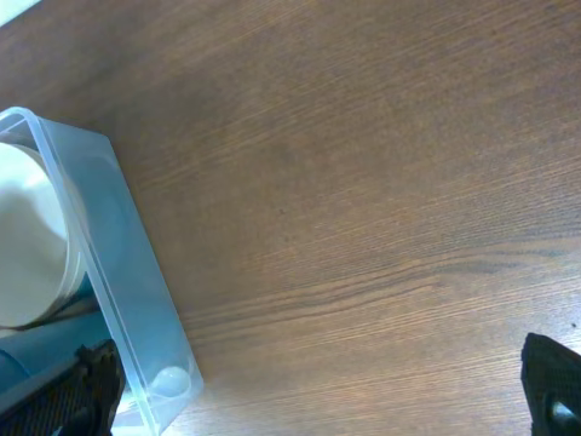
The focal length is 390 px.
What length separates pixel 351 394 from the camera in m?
0.367

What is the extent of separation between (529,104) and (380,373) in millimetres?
263

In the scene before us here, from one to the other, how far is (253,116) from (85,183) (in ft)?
0.540

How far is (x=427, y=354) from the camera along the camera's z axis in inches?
13.43

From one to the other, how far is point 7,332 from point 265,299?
9.92 inches

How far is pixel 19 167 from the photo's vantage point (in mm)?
371

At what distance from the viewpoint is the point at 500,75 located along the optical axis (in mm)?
306

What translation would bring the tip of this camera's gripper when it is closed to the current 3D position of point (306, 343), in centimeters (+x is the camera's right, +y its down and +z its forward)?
(1.1, 8.6, 28.3)

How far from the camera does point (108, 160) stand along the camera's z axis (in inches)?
16.21

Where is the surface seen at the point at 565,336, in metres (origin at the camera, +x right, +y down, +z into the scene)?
(0.223, 0.096, 0.304)

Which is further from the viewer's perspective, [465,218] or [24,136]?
[24,136]

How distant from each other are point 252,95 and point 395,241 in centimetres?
19.2

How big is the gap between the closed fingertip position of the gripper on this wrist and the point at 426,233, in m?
0.265

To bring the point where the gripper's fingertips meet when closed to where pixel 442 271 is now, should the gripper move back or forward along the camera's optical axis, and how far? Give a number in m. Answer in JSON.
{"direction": "forward", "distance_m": 0.237}

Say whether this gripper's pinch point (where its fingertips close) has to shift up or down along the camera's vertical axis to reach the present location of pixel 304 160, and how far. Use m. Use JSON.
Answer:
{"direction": "up", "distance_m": 0.088}

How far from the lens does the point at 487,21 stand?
0.306 meters

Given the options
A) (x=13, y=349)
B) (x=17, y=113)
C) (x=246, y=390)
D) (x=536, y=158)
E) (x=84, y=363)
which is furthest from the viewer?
(x=246, y=390)

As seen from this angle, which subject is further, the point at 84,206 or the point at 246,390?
the point at 246,390

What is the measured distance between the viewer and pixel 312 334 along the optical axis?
0.375 metres

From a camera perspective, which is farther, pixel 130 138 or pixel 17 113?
pixel 130 138

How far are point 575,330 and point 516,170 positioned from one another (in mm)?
137

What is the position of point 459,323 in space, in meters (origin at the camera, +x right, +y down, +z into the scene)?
(0.146, 0.091, 0.331)

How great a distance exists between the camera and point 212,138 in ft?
1.292

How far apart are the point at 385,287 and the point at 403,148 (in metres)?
0.124

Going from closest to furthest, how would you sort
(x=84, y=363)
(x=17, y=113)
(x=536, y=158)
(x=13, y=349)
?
1. (x=84, y=363)
2. (x=13, y=349)
3. (x=536, y=158)
4. (x=17, y=113)

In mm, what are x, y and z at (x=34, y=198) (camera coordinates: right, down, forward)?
(-269, -21, 426)

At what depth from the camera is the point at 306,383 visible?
0.381 meters
